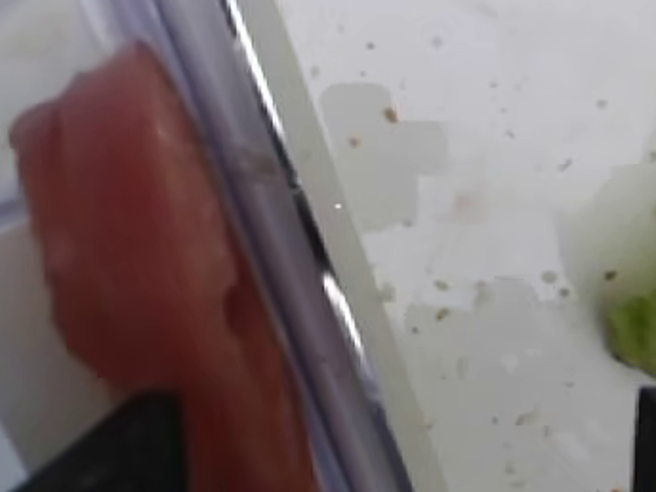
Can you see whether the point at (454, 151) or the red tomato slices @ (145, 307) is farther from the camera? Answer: the point at (454, 151)
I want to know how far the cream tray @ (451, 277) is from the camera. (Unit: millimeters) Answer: 195 millimeters
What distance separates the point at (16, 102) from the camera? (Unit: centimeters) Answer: 17.6 centimeters
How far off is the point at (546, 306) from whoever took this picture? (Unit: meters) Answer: 0.199 meters
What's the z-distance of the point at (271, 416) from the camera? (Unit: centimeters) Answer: 13.3 centimeters
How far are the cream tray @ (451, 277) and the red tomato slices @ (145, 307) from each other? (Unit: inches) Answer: 3.4 inches
